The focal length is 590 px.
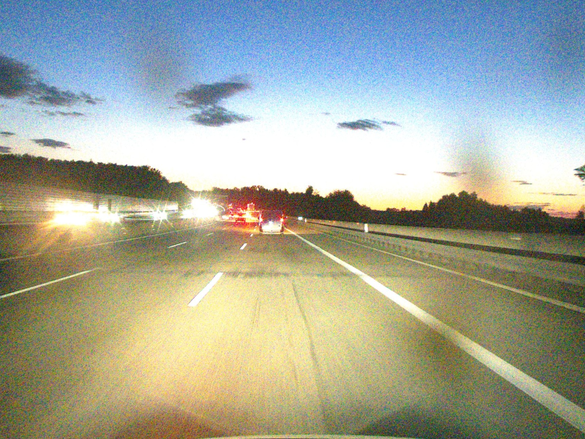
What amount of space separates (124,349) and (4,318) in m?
2.89

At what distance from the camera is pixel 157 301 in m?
10.7

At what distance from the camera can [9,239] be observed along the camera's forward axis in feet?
72.1

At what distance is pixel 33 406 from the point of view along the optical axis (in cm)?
477

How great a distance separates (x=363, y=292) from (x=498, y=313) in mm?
3201

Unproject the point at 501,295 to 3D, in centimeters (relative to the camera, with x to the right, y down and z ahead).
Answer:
(440, 152, 1253)

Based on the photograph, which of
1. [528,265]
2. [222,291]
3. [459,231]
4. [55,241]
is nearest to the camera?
[222,291]

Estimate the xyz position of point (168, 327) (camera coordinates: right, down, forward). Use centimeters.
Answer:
(-174, 144, 825)

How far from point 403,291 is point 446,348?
19.2ft

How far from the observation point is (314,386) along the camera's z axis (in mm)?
5578

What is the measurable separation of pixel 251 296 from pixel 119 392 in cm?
662

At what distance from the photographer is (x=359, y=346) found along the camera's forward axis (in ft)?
23.8

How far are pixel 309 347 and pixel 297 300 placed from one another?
4.03 m

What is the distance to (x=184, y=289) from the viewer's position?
12571 mm

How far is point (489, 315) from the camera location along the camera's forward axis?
32.2 feet

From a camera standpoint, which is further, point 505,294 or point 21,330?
point 505,294

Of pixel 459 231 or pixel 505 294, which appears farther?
pixel 459 231

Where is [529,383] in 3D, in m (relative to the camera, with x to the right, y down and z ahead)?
(2.29, 1.51, 5.74)

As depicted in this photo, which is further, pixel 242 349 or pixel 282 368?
pixel 242 349

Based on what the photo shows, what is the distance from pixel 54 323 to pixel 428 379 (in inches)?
209

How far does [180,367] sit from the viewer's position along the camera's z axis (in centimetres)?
611

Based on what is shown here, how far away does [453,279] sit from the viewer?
1549 cm

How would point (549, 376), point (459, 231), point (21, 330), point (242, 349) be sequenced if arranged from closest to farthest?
point (549, 376)
point (242, 349)
point (21, 330)
point (459, 231)
